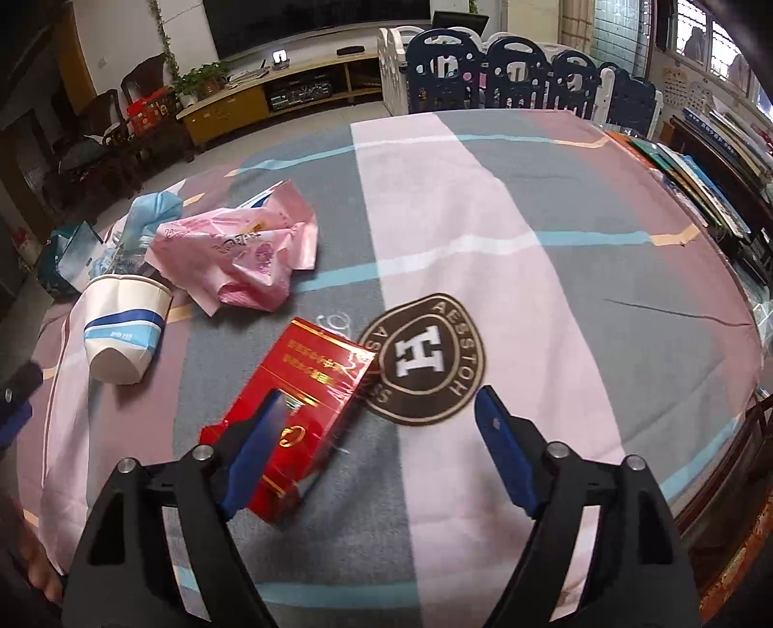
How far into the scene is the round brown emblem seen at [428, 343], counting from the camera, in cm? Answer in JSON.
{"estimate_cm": 16.6}
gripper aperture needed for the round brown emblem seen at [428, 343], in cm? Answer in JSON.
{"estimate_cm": 6.2}
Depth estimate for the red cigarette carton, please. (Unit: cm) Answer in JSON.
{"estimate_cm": 14.7}
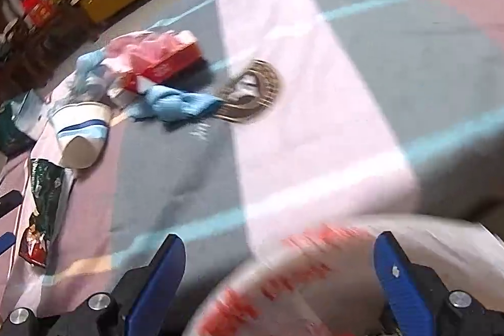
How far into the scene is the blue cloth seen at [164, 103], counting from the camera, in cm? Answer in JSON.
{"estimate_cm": 31.4}
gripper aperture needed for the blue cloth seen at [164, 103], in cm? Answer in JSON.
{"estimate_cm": 3.5}
